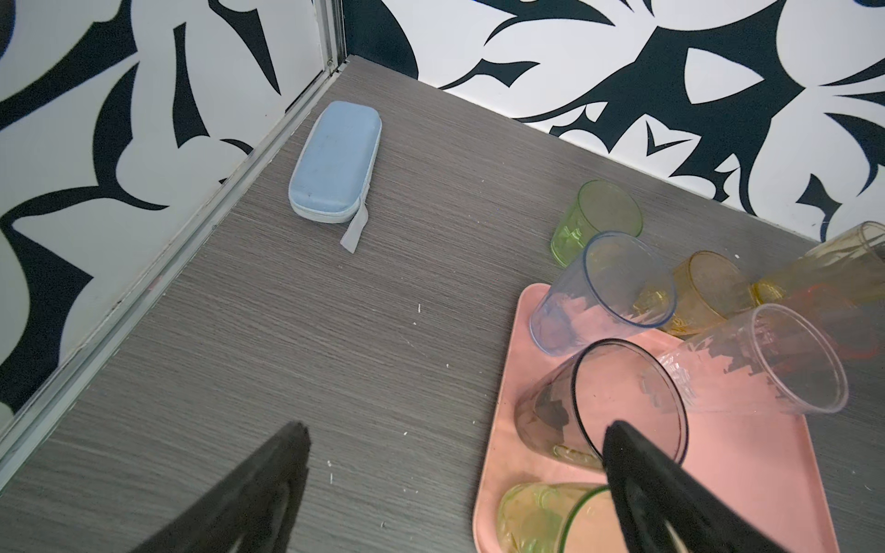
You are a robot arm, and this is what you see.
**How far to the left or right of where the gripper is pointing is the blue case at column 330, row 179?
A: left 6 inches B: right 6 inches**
A

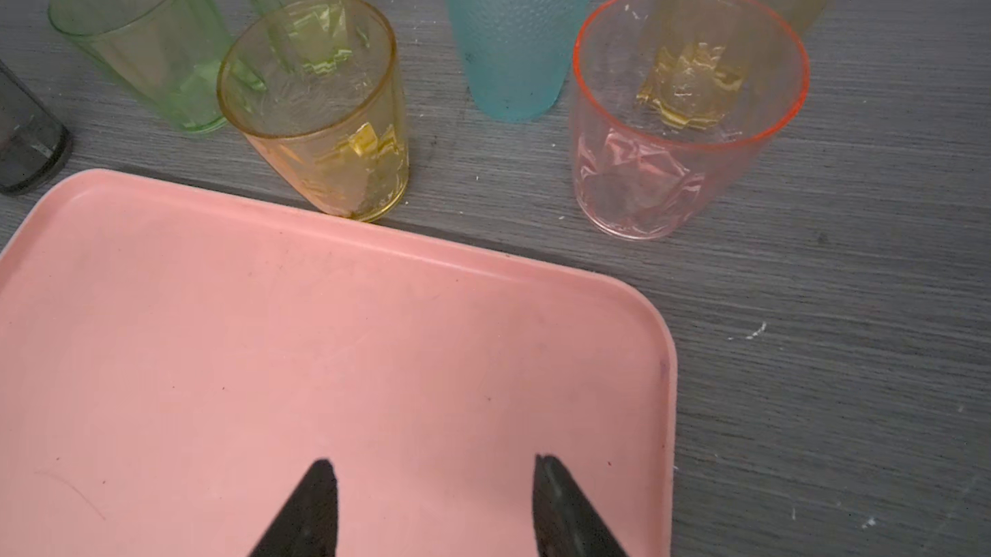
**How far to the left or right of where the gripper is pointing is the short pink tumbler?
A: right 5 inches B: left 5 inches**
A

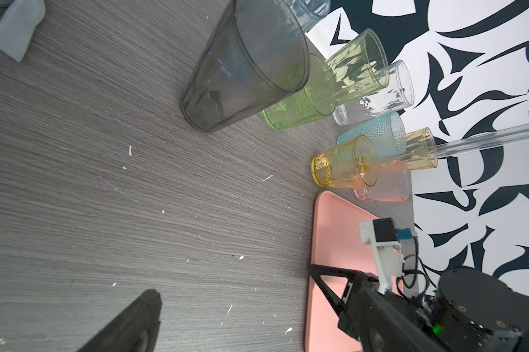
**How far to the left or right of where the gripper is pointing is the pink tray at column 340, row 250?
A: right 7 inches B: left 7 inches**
A

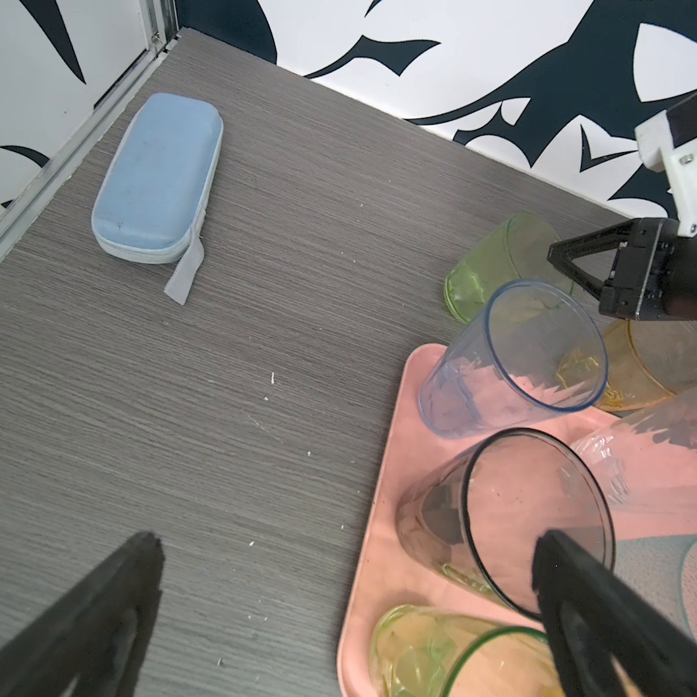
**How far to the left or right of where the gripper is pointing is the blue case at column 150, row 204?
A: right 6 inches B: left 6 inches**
B

